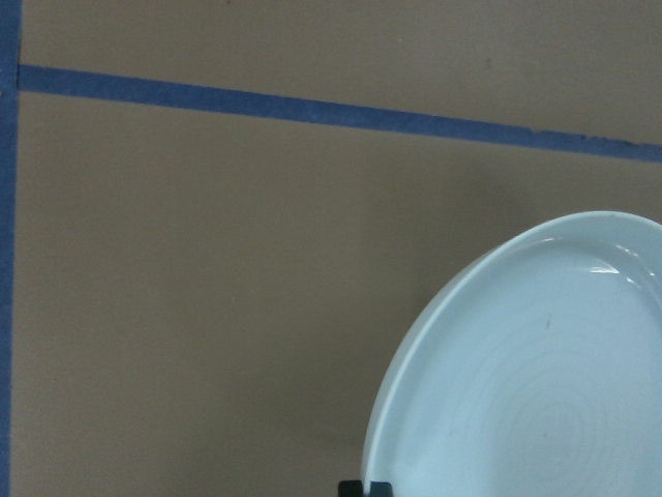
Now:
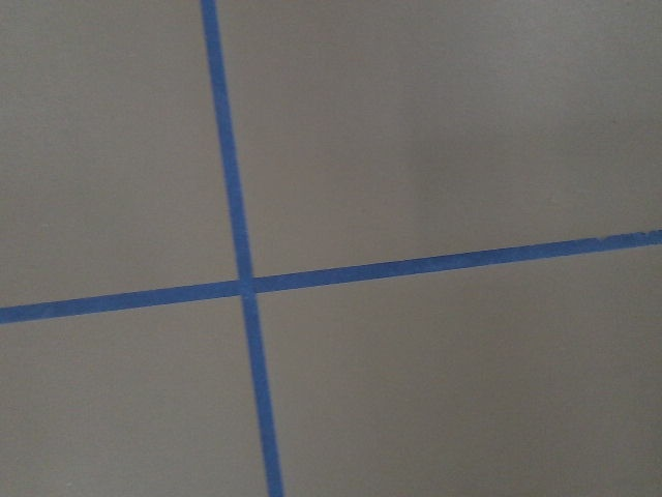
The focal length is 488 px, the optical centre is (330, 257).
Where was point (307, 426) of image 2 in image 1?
[79, 312]
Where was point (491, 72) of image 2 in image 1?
out of view
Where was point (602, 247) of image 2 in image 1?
[542, 139]
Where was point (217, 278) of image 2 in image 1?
out of view
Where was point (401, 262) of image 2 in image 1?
[272, 92]
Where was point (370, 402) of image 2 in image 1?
[187, 291]
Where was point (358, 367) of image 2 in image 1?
[177, 236]
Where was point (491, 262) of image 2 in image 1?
[400, 124]
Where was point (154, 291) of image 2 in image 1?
out of view
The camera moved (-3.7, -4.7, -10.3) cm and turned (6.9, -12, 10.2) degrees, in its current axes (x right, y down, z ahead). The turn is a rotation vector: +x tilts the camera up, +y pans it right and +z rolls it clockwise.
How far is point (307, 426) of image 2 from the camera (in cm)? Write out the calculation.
In image 1: (79, 312)
Lens distortion: small
Without the rotation = (79, 312) rotated by (-6.9, 12, -10.2) degrees = (210, 399)
Parallax in x = 210 - 307 = -97 px
Pixels from centre = 210 - 330 = -120 px
Depth = (focal length × move right - pixels from centre × move ahead) / parallax = (488 × (-3.7) - (-120) × (-10.3)) / (-97) = (-1805.6 - 1236) / (-97) = -3041.6 / (-97) = 31.4 cm
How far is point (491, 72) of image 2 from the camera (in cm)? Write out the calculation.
In image 1: out of view, so can't triangulate
Depth by eye ≈ 33.1 cm
